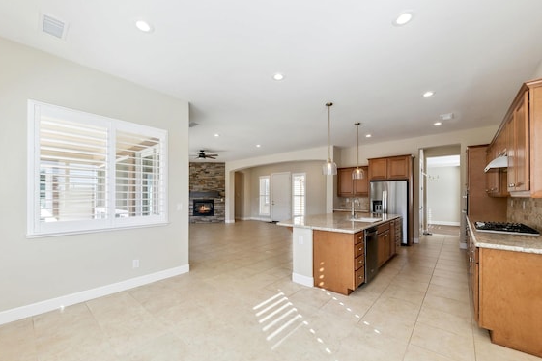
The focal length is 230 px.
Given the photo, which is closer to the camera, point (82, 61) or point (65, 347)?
point (65, 347)

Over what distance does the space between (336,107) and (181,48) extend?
275 centimetres

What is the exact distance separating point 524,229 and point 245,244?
498cm

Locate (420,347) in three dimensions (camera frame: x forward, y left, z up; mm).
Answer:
(1984, -1283, -1443)

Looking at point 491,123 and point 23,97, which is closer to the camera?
point 23,97

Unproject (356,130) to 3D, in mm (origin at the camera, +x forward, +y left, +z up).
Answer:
(5663, -2049, 1177)

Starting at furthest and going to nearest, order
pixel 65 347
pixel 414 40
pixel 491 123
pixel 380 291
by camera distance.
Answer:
pixel 491 123, pixel 380 291, pixel 414 40, pixel 65 347

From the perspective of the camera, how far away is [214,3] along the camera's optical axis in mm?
1931

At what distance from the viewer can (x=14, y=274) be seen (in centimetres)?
234

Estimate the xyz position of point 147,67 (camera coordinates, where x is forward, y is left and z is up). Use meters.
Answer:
(2.88, 1.53, 1.39)

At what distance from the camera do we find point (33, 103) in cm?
252

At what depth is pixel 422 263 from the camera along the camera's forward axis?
4.45m

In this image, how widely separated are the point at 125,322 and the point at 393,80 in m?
4.35

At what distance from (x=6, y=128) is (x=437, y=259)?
6.84 m

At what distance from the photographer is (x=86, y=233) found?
282cm

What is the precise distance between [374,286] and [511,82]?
11.1 feet

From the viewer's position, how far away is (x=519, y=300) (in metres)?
1.97

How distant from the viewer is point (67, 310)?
8.30 ft

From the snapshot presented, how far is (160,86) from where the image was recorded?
338 cm

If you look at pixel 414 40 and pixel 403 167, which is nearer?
pixel 414 40

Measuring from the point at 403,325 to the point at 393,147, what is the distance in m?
5.48

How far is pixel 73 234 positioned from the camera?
2.72 m

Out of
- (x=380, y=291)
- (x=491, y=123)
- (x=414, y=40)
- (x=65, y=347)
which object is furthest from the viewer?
(x=491, y=123)
